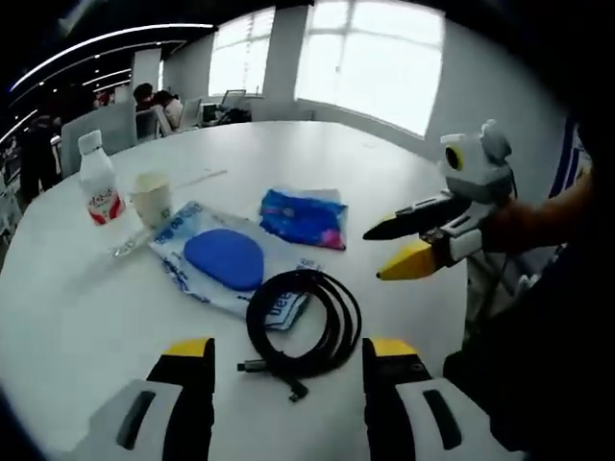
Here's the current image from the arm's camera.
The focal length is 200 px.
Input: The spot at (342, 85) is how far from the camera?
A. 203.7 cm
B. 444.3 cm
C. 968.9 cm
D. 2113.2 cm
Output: A
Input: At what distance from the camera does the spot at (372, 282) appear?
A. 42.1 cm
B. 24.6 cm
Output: B
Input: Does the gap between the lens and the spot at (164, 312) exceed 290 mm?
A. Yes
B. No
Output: B
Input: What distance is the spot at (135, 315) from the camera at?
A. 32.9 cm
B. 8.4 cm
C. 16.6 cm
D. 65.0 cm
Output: C
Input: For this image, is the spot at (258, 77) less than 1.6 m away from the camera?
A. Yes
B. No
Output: B
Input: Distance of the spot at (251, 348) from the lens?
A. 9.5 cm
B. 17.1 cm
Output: B
